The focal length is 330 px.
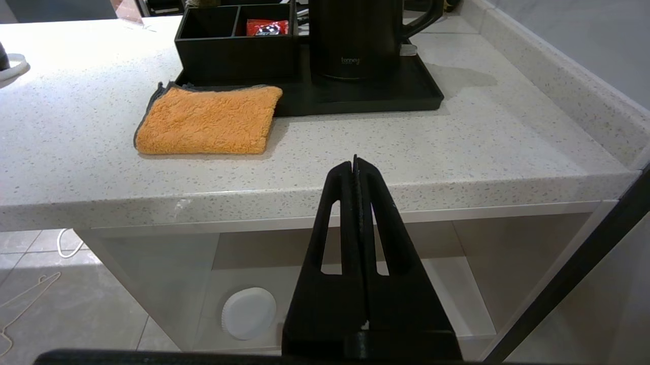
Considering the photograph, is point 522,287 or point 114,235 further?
point 522,287

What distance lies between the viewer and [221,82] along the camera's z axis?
47.4cm

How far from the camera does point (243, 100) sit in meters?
0.384

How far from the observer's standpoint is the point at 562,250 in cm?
41.3

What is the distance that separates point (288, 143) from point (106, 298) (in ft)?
3.866

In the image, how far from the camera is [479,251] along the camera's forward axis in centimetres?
64.3

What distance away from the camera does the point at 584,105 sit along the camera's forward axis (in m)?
0.374

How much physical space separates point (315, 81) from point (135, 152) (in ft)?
0.827

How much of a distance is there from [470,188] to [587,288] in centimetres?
25.8

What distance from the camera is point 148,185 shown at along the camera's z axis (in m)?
0.328

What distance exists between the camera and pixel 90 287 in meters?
1.192

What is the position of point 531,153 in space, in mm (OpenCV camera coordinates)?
(223, -34, 352)

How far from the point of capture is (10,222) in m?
0.324

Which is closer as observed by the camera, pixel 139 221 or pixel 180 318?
pixel 139 221

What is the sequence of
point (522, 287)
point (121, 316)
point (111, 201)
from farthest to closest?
point (121, 316) > point (522, 287) > point (111, 201)

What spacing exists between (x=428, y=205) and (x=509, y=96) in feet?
0.742

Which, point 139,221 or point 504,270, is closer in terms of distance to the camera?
point 139,221

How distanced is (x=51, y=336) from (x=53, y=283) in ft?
0.722

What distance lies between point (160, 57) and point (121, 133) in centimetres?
23.2

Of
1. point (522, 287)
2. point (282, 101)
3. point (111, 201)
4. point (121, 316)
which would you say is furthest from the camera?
point (121, 316)

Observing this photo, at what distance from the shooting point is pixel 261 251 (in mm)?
703

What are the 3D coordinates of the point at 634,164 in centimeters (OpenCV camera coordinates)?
(30.4, -2.0, 31.8)

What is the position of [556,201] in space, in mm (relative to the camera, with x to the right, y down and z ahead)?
(244, 17, 342)
